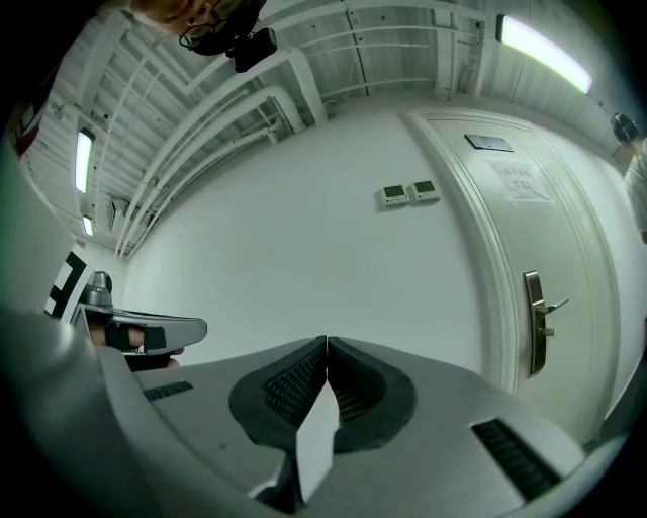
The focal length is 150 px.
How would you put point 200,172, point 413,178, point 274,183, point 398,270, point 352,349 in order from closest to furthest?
point 352,349 < point 398,270 < point 413,178 < point 274,183 < point 200,172

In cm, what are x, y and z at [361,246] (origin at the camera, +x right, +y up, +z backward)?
(11.7, 4.2, -48.9)

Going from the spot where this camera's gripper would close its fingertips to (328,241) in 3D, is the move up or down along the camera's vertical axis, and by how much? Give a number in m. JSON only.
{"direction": "up", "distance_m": 0.116}

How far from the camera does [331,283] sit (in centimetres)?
48.0

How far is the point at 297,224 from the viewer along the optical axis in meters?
0.602

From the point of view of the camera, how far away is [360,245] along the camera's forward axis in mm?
491

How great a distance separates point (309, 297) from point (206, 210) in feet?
3.558

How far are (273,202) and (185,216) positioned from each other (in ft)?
3.809

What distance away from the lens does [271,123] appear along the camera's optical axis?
840 mm

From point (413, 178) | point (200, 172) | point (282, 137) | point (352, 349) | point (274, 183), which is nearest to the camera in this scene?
point (352, 349)

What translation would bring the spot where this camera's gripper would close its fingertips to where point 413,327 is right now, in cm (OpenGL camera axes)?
(25.1, -13.4, -25.9)

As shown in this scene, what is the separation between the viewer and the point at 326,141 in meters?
0.749

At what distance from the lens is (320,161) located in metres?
0.694

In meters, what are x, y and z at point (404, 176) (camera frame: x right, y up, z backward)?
(0.314, 0.327, -0.520)

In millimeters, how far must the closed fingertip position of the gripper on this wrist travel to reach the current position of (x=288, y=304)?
427

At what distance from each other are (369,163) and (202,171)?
1.676 metres

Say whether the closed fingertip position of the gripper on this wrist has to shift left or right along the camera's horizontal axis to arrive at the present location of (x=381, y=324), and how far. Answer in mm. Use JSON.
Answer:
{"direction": "right", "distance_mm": 165}

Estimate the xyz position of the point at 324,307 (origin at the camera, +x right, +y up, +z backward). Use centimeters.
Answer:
(-0.5, -14.9, -46.3)

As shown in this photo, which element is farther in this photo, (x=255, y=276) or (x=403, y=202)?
(x=255, y=276)

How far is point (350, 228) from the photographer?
52.2 cm

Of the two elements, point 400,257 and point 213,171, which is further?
point 213,171

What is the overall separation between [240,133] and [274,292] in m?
1.399

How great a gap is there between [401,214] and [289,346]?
1.721 ft

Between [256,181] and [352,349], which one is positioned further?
[256,181]

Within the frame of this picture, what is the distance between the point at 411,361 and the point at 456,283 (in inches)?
17.81

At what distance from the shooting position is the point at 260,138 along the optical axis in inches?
41.13

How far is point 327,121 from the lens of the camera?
0.838 meters
